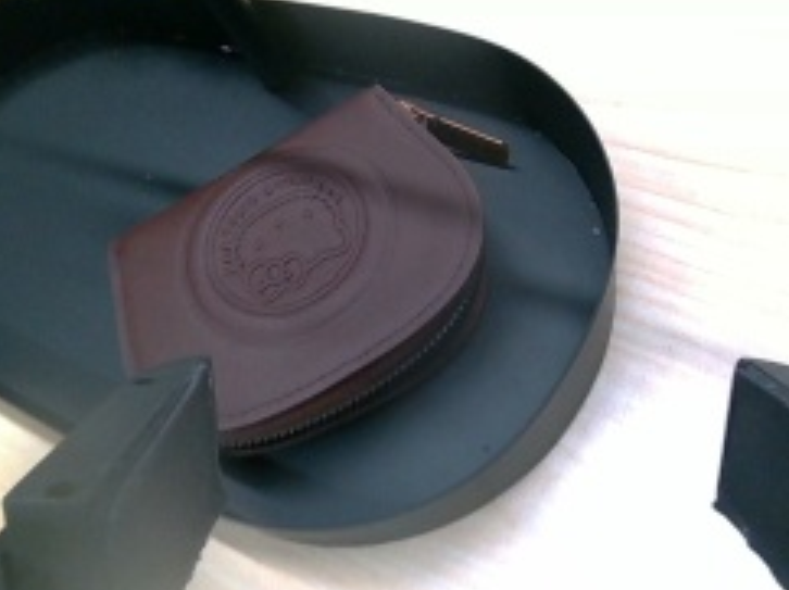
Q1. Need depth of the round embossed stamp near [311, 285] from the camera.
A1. 0.189 meters

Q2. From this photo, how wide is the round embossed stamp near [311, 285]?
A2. 0.046 meters

